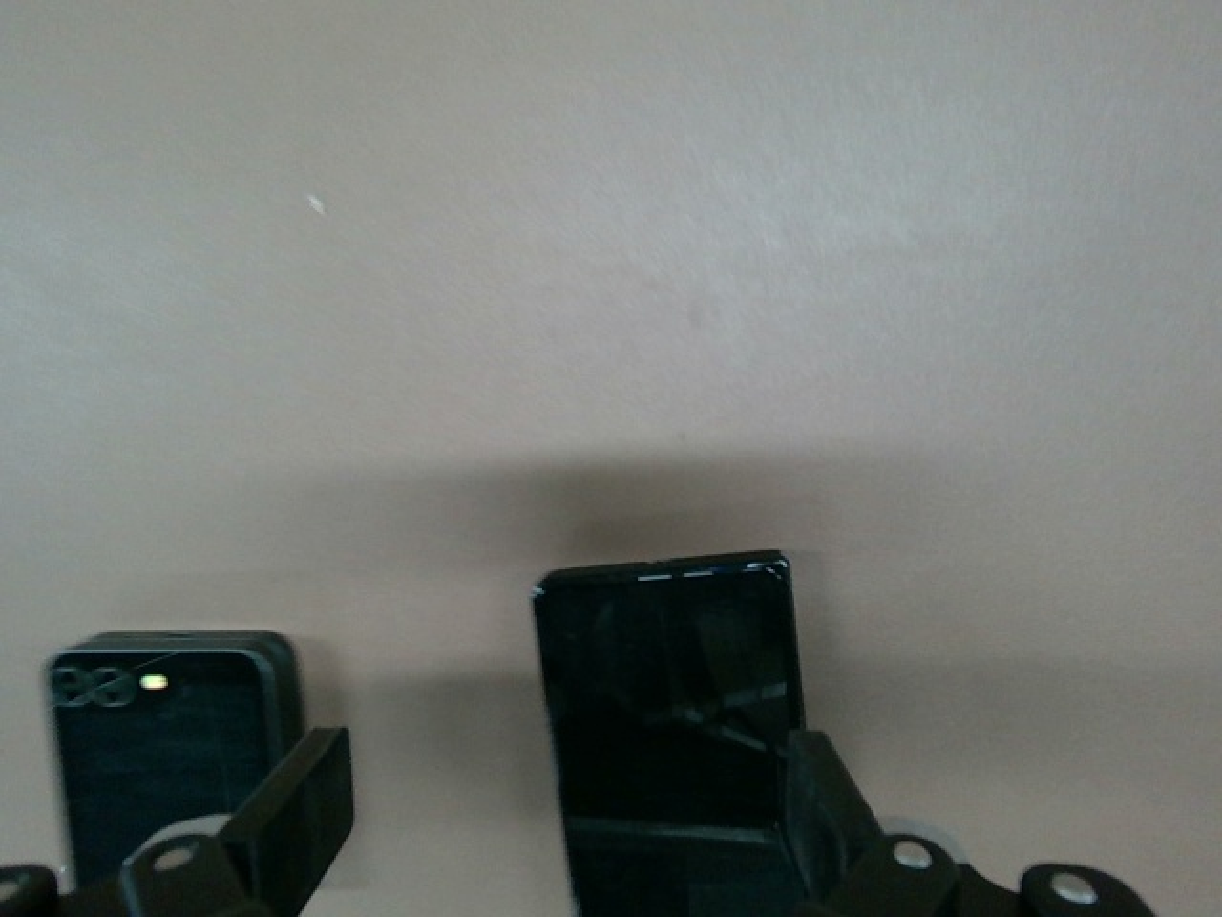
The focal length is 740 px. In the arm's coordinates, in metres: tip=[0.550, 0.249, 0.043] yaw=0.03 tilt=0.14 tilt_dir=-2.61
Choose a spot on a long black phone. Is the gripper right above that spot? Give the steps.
Long black phone: pixel (669, 717)
Where the gripper would land: (596, 671)
Gap right in the image: about 0.020 m
Gap up in the image: about -0.013 m
Image right, in the arm's axes = (cos(yaw), sin(yaw)) = (cos(0.03), sin(0.03)) = (1.000, 0.030)
Image up, in the arm's axes = (-sin(yaw), cos(yaw)) = (-0.030, 1.000)
Move = gap right * image right + gap up * image up = 0.020 * (1.000, 0.030) + (-0.013) * (-0.030, 1.000) = (0.020, -0.012) m
Goal = tip + move = (0.550, 0.249) + (0.020, -0.012) = (0.570, 0.237) m
Distance to move = sqrt(0.020^2 + (-0.012)^2) = 0.023 m
Lined up (within 0.02 m)? 0.023 >= 0.02, so no
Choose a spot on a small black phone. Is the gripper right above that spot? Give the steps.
Small black phone: pixel (168, 749)
Where the gripper would land: (596, 671)
Gap right in the image: about -0.127 m
Gap up in the image: about -0.026 m
Image right, in the arm's axes = (cos(yaw), sin(yaw)) = (cos(0.03), sin(0.03)) = (1.000, 0.030)
Image up, in the arm's axes = (-sin(yaw), cos(yaw)) = (-0.030, 1.000)
Move = gap right * image right + gap up * image up = -0.127 * (1.000, 0.030) + (-0.026) * (-0.030, 1.000) = (-0.126, -0.030) m
Goal = tip + move = (0.550, 0.249) + (-0.126, -0.030) = (0.424, 0.219) m
Distance to move = sqrt((-0.126)^2 + (-0.030)^2) = 0.130 m
Lined up (within 0.02 m)? 0.130 >= 0.02, so no
